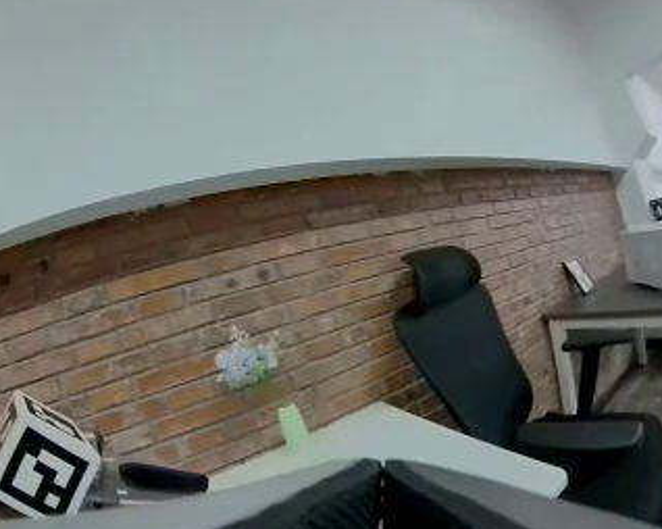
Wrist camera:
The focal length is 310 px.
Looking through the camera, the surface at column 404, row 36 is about 1027 mm away.
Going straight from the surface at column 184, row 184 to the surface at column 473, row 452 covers 820 mm.
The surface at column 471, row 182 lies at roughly 1181 mm from the camera.
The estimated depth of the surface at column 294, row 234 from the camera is 896 mm.
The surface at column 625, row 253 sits 1116 mm from the camera.
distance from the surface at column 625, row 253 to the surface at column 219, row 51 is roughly 1797 mm
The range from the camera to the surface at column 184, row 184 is 696 mm.
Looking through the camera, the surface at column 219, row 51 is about 779 mm away.
